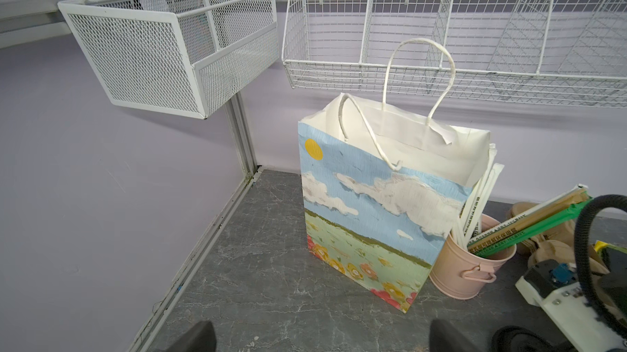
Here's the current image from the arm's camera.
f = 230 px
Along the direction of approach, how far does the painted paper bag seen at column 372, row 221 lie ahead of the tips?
That'd be 0.206 m.

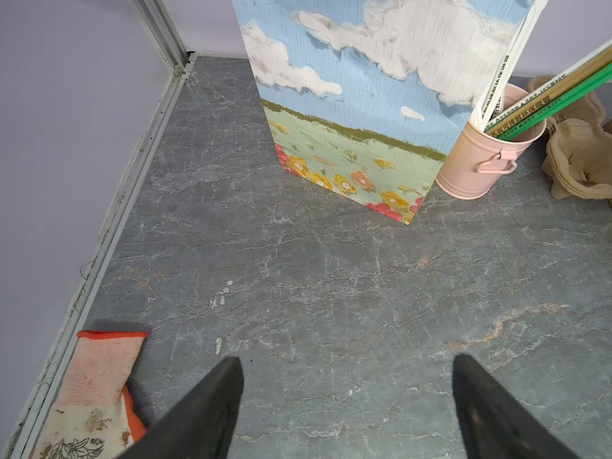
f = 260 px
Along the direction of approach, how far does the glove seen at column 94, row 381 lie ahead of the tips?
That'd be 0.117 m.

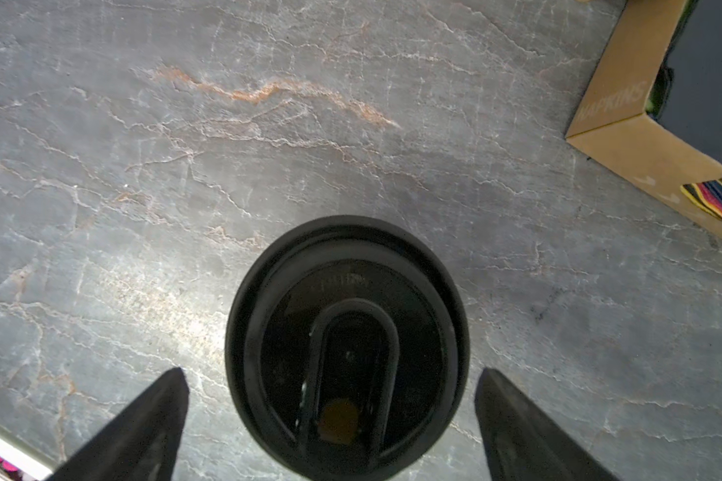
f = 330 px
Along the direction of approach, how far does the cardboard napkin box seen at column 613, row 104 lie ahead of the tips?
That'd be 0.148 m.

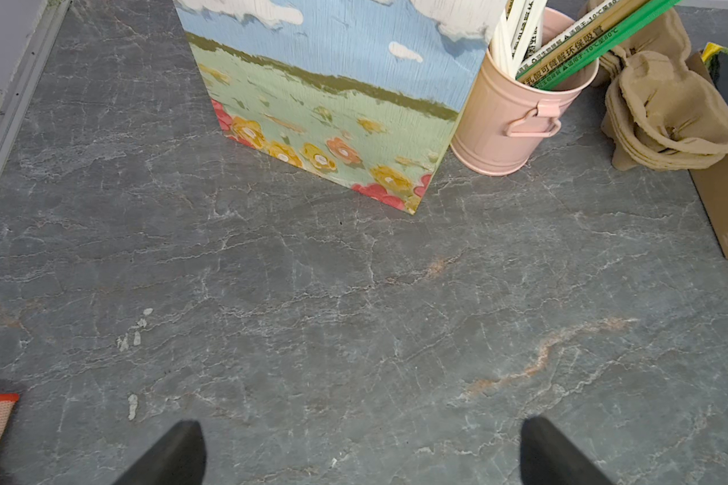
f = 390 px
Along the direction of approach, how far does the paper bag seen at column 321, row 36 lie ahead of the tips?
That'd be 0.198 m.

